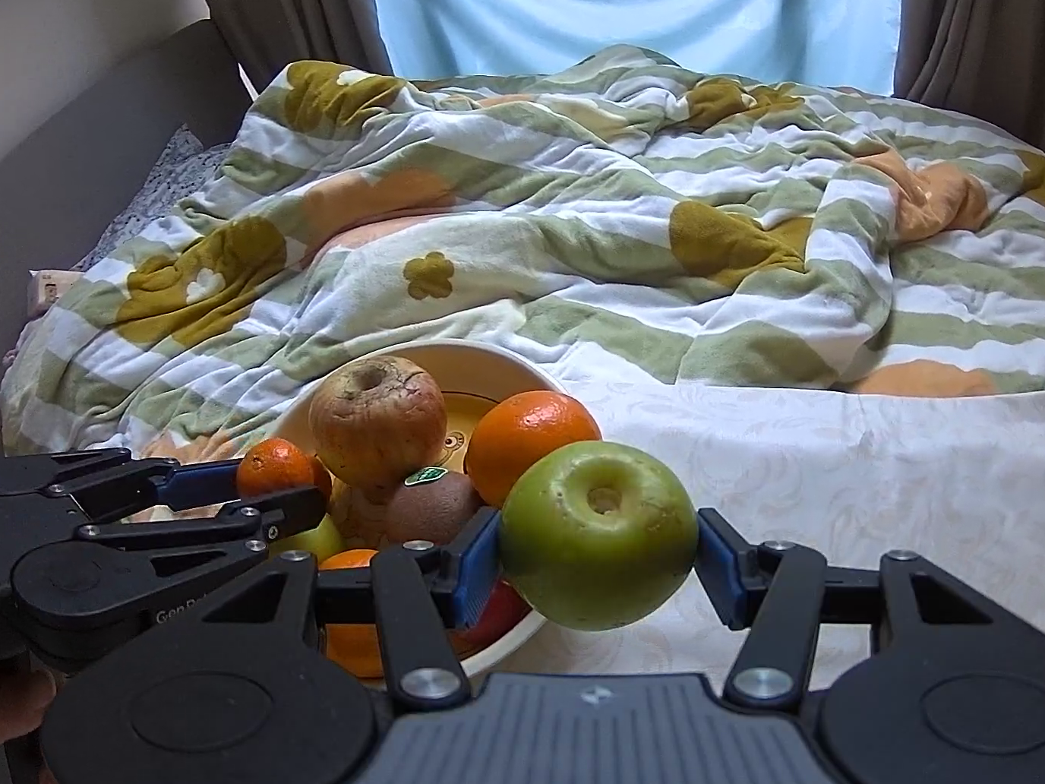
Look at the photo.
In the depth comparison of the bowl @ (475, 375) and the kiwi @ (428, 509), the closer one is the kiwi.
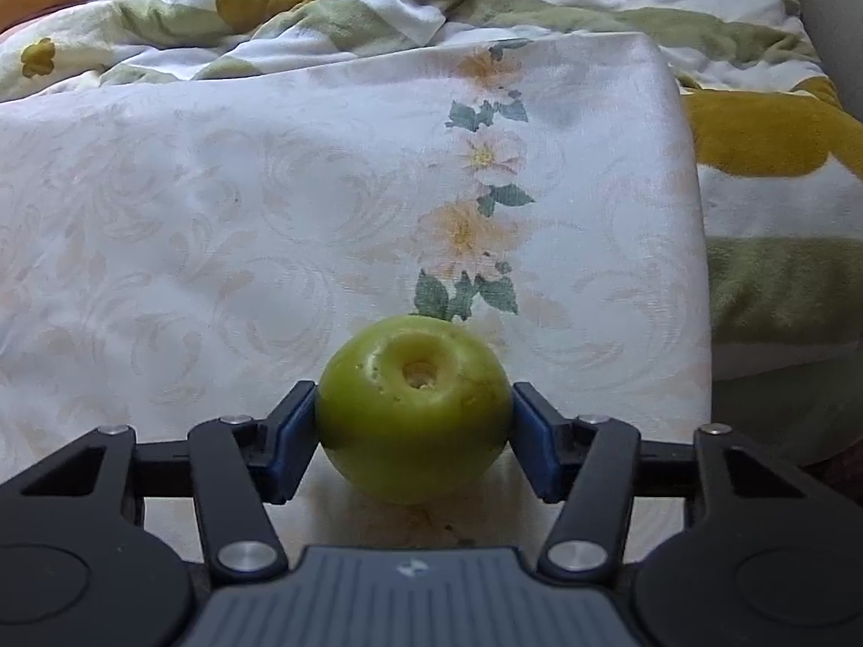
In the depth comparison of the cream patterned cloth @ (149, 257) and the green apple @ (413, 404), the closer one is the green apple.
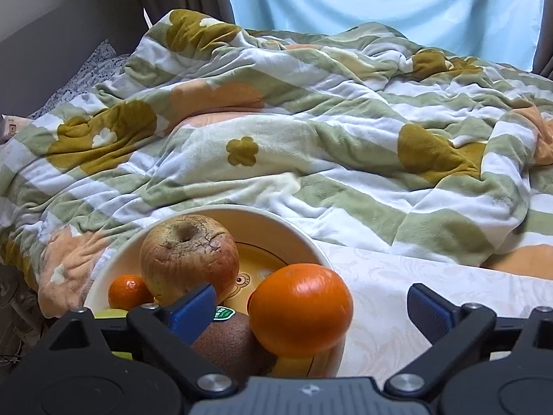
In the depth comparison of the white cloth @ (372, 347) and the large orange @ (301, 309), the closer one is the large orange.
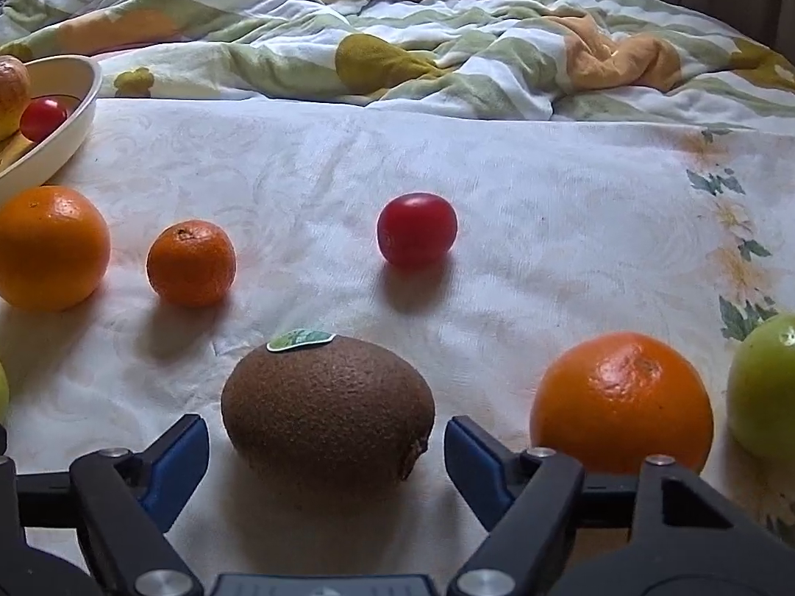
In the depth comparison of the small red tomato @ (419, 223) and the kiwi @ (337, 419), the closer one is the kiwi.
